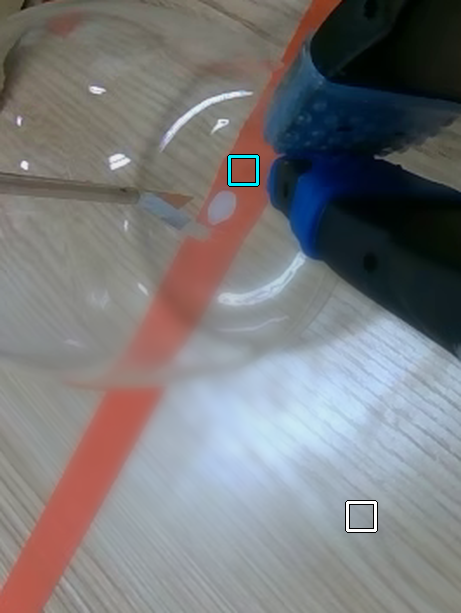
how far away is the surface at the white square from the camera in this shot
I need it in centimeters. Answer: It's roughly 18.9 cm from the lens.
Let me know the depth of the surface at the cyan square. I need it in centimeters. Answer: About 20.0 cm.
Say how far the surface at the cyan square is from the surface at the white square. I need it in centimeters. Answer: Around 10.2 cm, point to point.
